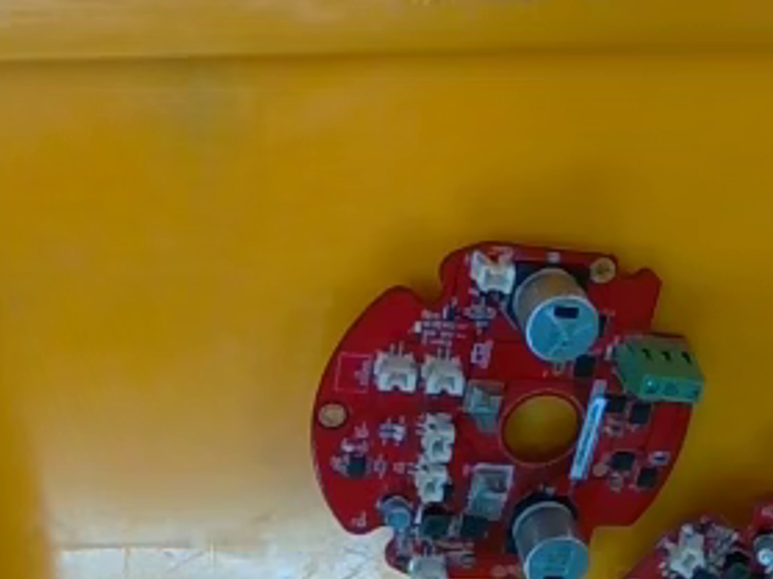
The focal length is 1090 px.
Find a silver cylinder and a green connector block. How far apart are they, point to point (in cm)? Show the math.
Silver cylinder: pixel (547, 541), depth: about 25.6 cm
Green connector block: pixel (649, 369), depth: about 24.7 cm
Difference in the image plane: about 4.7 cm
Depth difference = 25.6 - 24.7 = 0.9 cm
Distance = sqrt(difference in the image plane^2 + depth difference^2) = sqrt(4.7^2 + 0.9^2) = 4.8 cm
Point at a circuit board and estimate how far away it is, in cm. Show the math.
Position in the image: (414, 416)
Edge pixels: (314, 415), (688, 415)
Apparent size = 688 - 314 = 374 px
Physical size: about 9.0 cm
Depth = focal length * physical size / apparent size = 1090 * 9.0 / 374 = 26.2 cm
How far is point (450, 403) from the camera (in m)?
0.251
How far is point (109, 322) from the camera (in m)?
0.255
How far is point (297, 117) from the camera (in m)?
0.238
